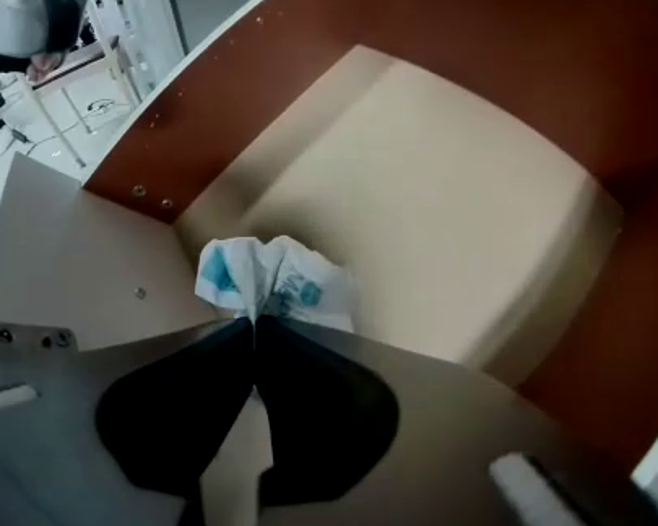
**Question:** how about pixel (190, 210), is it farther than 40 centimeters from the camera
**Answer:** no

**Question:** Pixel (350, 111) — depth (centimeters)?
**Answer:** Around 19.1 centimeters.

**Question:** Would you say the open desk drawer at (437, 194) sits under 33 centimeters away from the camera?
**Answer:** yes

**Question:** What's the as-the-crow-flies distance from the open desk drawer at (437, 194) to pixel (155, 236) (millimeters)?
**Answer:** Somewhere around 245 millimeters.

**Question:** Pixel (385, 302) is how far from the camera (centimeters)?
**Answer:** That's 17.7 centimeters.

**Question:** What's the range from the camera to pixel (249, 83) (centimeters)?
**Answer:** The camera is 15.9 centimeters from pixel (249, 83).

